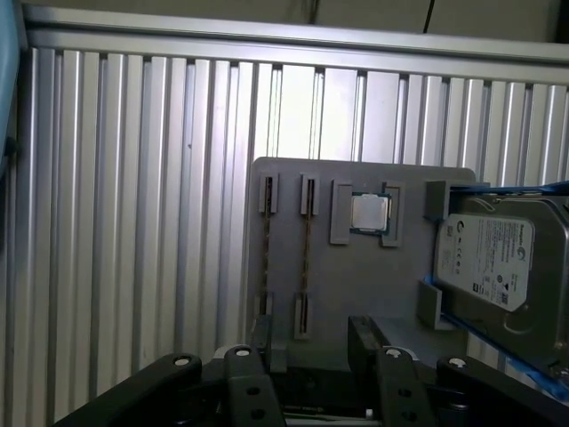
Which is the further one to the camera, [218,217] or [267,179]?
[218,217]

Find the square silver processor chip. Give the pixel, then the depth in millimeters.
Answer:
[370, 213], 313 millimeters

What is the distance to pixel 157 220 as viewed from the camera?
326 millimetres

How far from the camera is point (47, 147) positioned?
0.320 metres

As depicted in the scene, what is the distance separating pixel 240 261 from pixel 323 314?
9.1cm

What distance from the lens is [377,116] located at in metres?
0.324

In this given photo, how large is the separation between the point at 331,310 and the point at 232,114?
0.203 m

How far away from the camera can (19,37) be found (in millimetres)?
283

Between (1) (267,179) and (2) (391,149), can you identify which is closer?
(1) (267,179)

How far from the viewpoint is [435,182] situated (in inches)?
11.92

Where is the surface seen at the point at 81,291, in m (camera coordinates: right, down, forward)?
(-0.192, 0.070, 0.329)

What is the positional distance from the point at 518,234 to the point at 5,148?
39.8 centimetres

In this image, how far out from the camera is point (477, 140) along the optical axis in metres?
0.327

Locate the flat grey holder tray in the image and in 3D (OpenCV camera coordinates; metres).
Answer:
(355, 289), at (0.065, 0.067, 0.326)

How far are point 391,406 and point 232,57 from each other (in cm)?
31.3

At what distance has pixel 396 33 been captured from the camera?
0.320 m

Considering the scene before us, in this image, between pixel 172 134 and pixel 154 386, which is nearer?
pixel 154 386

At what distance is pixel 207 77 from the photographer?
1.049 ft

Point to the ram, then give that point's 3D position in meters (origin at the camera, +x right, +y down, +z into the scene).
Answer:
(304, 253), at (0.018, 0.033, 0.322)

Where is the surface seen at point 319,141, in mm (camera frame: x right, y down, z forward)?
(32, -69, 324)
